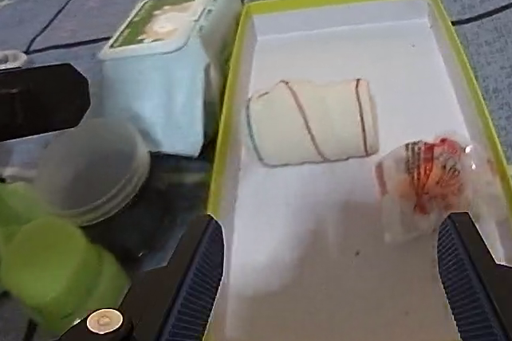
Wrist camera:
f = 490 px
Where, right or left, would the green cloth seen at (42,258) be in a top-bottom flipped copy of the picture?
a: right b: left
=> b: left
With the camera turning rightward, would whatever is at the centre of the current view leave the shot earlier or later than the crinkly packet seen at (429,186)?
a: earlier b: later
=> a: earlier
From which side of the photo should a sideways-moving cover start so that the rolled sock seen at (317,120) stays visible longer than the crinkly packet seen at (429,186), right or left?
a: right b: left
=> a: right
